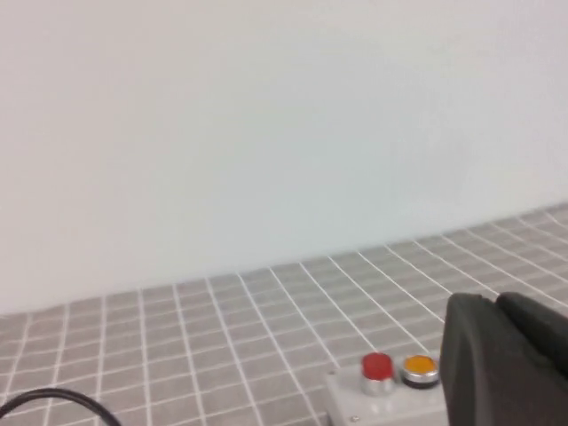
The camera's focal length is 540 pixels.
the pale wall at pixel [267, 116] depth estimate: 29.4 inches.
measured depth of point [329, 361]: 22.5 inches.
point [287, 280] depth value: 30.6 inches.
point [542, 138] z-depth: 34.7 inches.
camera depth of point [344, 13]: 28.9 inches.
